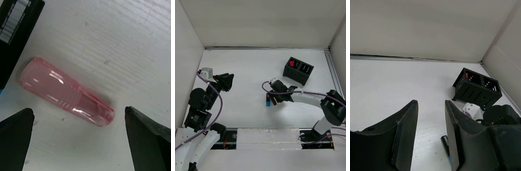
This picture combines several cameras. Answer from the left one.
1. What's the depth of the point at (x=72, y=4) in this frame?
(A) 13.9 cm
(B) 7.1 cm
A
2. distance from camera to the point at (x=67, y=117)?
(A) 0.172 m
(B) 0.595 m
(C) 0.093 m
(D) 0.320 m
A
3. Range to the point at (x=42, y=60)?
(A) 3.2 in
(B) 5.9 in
B
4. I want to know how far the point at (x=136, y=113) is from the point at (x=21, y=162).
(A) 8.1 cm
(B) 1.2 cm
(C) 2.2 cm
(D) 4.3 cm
A
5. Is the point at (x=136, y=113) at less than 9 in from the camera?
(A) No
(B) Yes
B
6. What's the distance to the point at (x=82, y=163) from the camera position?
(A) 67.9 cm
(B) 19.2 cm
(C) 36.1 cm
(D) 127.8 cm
B
